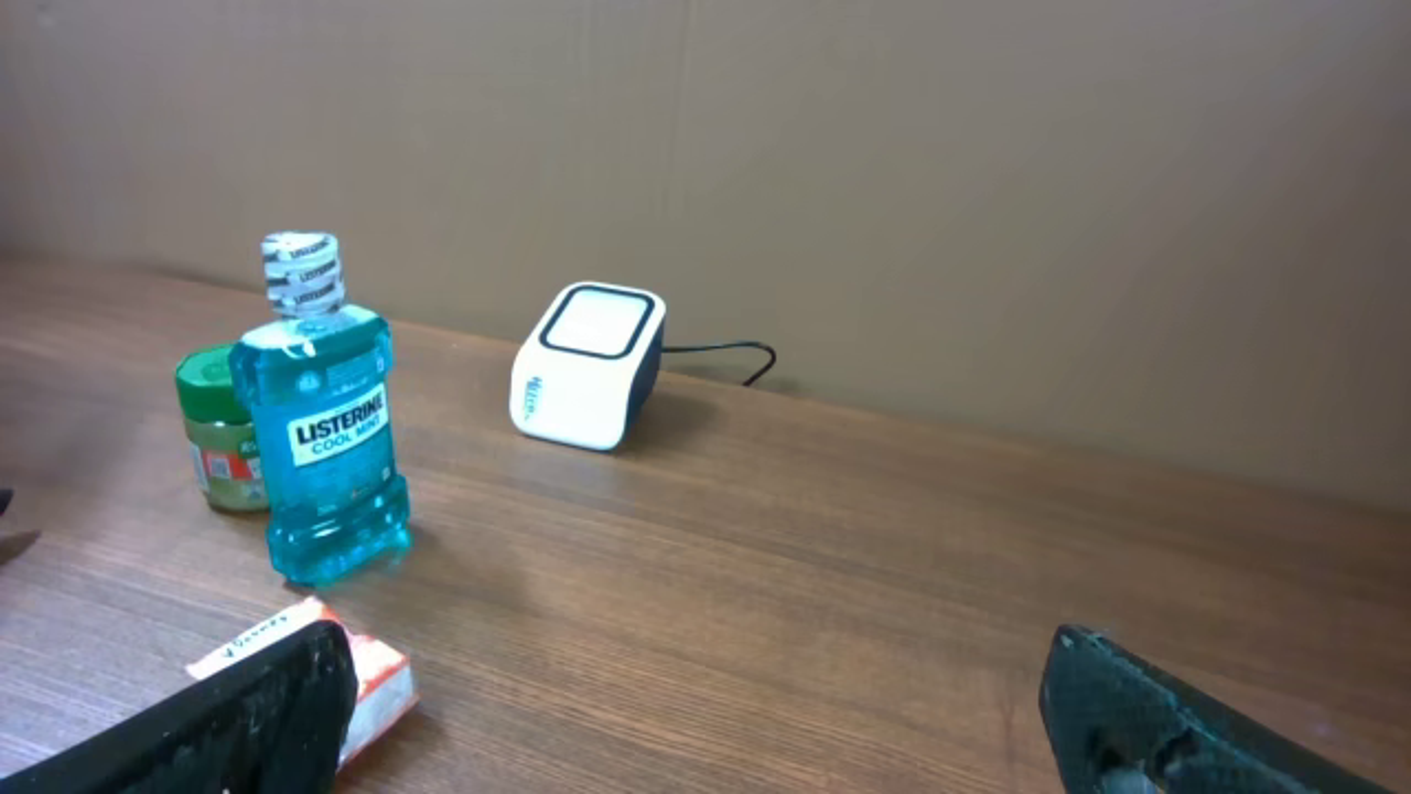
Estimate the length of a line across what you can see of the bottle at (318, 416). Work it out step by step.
Real span ~ 17.2 cm
Endpoints: (293, 233), (341, 573)
Apparent span = sqrt((341 - 293)**2 + (573 - 233)**2) = 343 px
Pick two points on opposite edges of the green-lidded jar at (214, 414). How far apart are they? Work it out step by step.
Real span ~ 9.4 cm
Endpoints: (199, 350), (239, 511)
Apparent span = sqrt((239 - 199)**2 + (511 - 350)**2) = 166 px
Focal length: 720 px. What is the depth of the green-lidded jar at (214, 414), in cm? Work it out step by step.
Depth = focal length * real span / apparent span = 720 * 9.4 / 166 = 40.8 cm
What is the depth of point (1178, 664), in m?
0.38
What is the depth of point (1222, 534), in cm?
49.7
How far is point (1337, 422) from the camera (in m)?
0.56
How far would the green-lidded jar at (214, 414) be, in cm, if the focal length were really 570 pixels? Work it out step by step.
Depth = focal length * real span / apparent span = 570 * 9.4 / 166 = 32.3 cm
